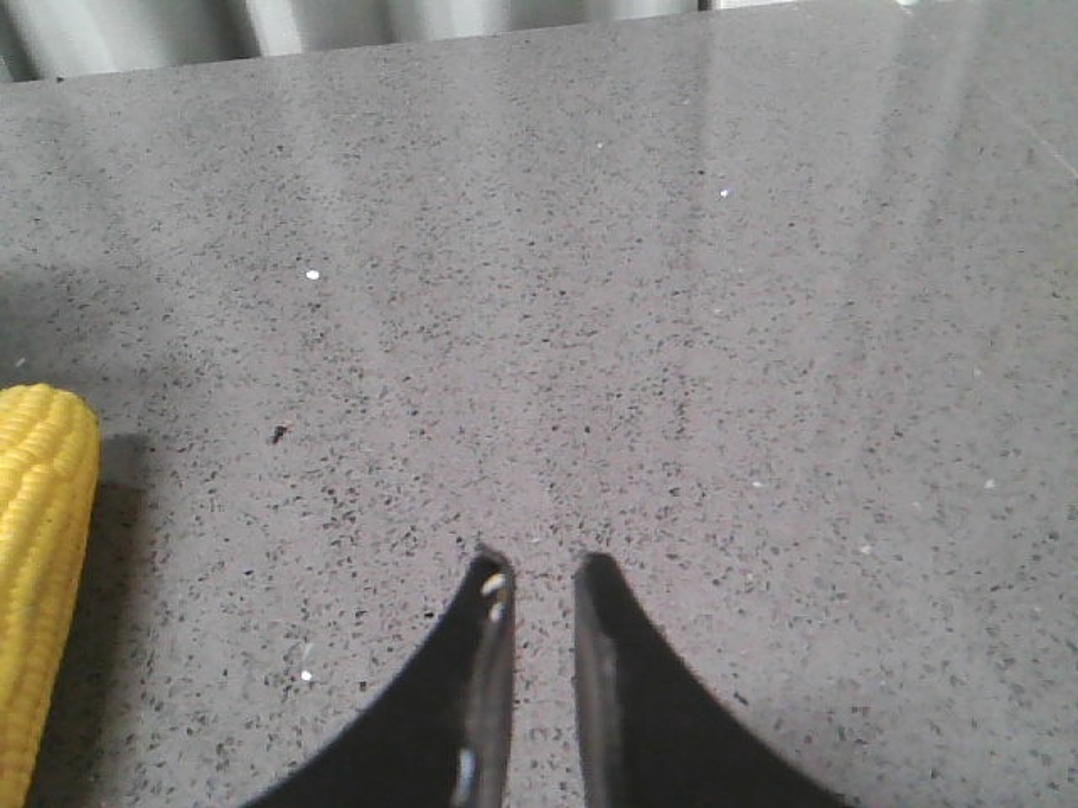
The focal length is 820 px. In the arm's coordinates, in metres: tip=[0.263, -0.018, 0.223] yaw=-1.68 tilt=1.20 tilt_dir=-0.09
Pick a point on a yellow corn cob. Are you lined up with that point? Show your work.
Yellow corn cob: pixel (51, 445)
Where the gripper would land if lowered straight down: below the image
Offset right in the image ≈ -0.150 m
Offset up in the image ≈ 0.109 m
Image right, in the arm's axes = (cos(yaw), sin(yaw)) = (cos(-1.68), sin(-1.68)) = (-0.109, -0.994)
Image up, in the arm's axes = (-sin(yaw), cos(yaw)) = (0.994, -0.109)
Move = offset right × image right + offset up × image up = -0.150 × (-0.109, -0.994) + 0.109 × (0.994, -0.109) = (0.125, 0.137) m
New position = tip + move = (0.263, -0.018) + (0.125, 0.137) = (0.388, 0.119) m
Distance to move = √(0.125² + 0.137²) = 0.185 m
Lined up (within 0.02 m)? 0.185 ≥ 0.02, so no
